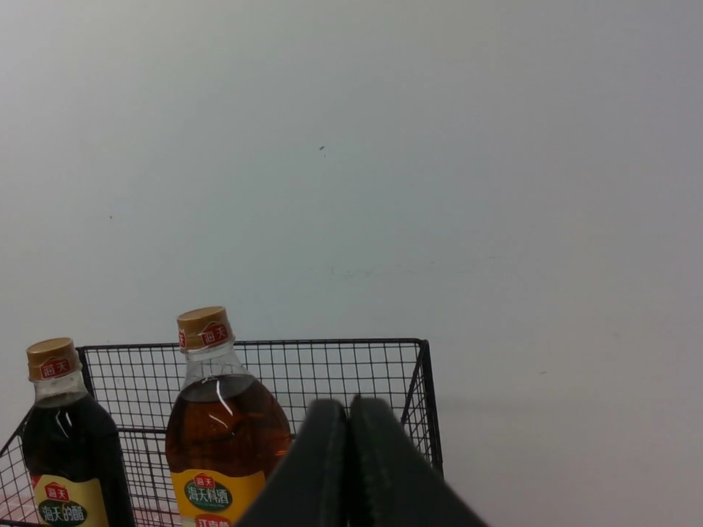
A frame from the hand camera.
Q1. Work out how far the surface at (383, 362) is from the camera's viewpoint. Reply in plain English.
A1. The range from the camera to the surface at (383, 362) is 655 millimetres.

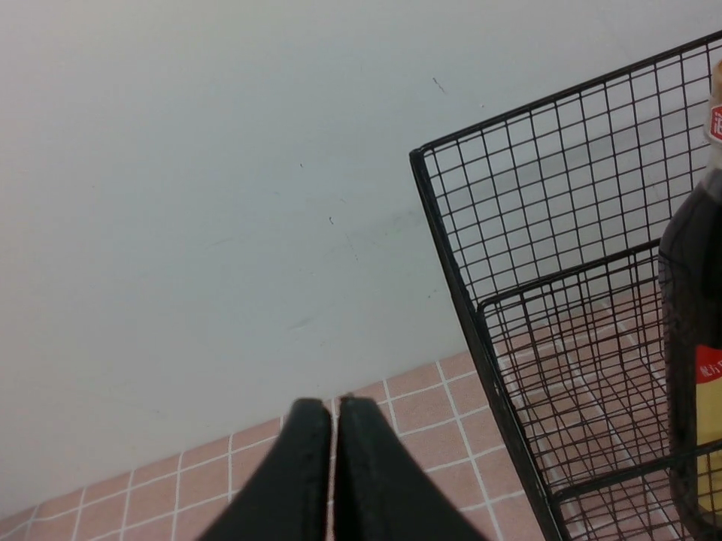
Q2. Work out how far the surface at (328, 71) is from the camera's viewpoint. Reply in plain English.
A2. The range from the camera to the surface at (328, 71) is 424 millimetres.

